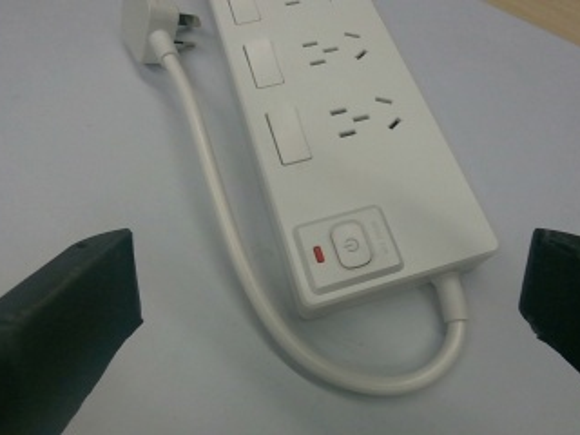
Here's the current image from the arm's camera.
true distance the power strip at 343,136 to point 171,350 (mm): 119
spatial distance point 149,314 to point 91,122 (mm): 110
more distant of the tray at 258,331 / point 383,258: tray not visible
